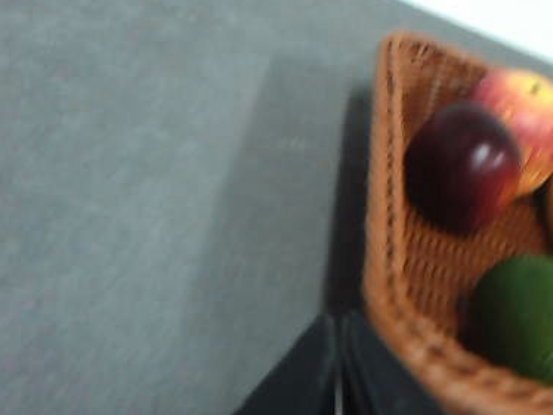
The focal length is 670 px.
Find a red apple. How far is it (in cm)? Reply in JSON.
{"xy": [527, 114], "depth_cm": 38.5}
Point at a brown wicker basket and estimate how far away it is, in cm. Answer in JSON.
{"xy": [475, 400], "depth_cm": 21.6}
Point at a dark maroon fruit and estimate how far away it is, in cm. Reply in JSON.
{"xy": [463, 166], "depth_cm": 34.3}
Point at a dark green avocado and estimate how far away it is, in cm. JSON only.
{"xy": [546, 324], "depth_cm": 25.9}
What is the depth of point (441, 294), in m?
0.327
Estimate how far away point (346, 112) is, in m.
0.462
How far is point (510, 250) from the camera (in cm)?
38.4
